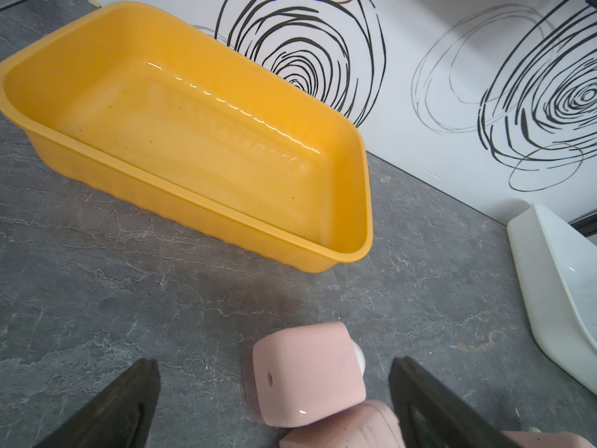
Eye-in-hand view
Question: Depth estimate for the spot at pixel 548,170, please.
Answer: 24 inches

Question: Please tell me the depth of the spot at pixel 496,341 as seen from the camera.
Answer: 16 inches

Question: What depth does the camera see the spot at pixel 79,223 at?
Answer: 8 inches

